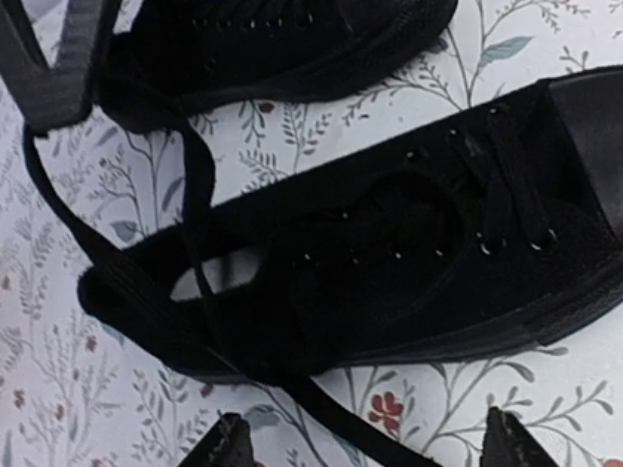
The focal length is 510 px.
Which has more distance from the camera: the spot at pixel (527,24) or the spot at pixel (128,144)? spot at pixel (128,144)
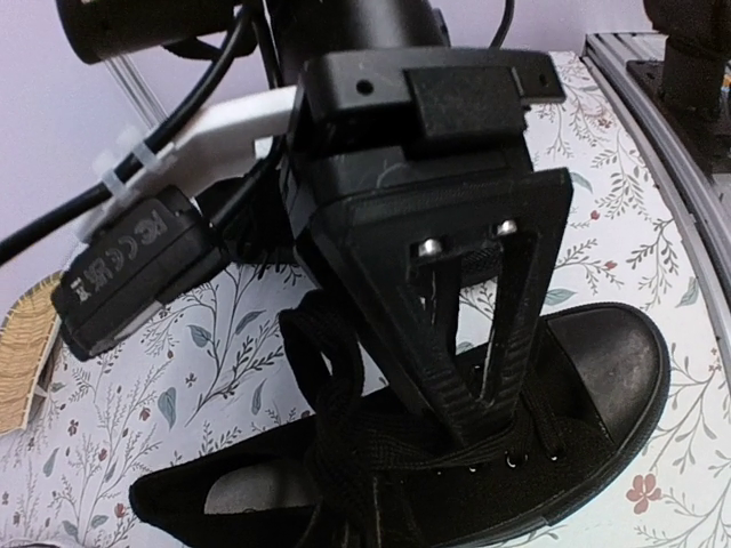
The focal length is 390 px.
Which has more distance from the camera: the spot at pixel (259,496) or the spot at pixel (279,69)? spot at pixel (259,496)
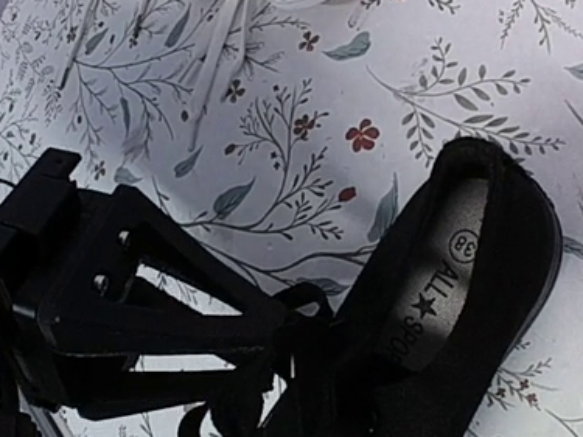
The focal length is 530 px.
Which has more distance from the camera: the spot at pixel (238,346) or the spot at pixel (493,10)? spot at pixel (493,10)
